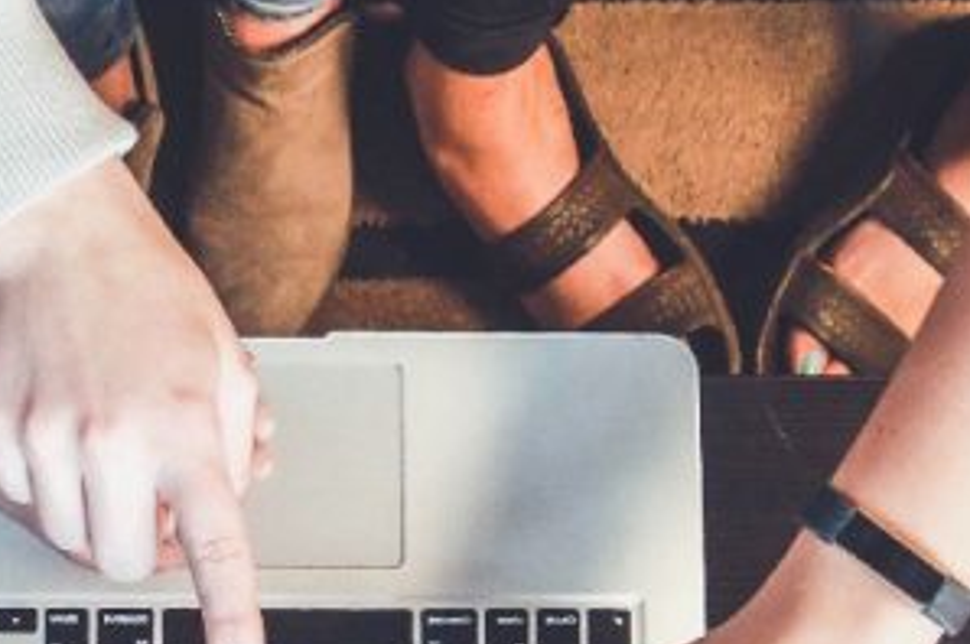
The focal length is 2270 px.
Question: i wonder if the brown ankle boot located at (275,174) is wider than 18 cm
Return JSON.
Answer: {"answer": false}

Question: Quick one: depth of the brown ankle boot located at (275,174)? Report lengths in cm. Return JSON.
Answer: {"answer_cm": 110.7}

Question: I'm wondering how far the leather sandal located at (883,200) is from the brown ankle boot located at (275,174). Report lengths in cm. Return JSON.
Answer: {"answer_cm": 30.8}

